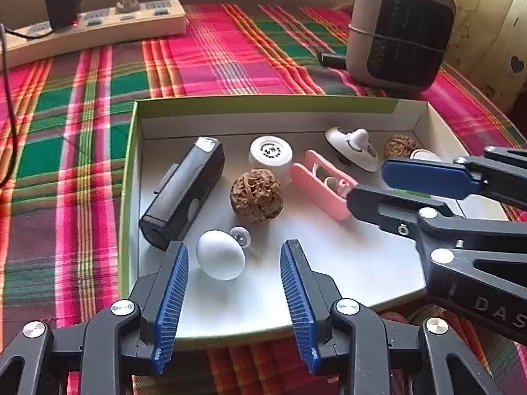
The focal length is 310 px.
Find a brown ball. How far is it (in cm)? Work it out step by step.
Pixel: (256, 193)
Edges: (256, 169), (256, 222)
Size in pixels = 222 - 169 = 53 px
True size ~ 2.9 cm
Depth = focal length * true size / size in pixels = 310 * 2.9 / 53 = 17.0 cm
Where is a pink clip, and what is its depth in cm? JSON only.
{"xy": [327, 193], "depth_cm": 17.5}
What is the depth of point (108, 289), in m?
0.141
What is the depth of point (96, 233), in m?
0.162
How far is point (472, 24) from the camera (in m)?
0.511
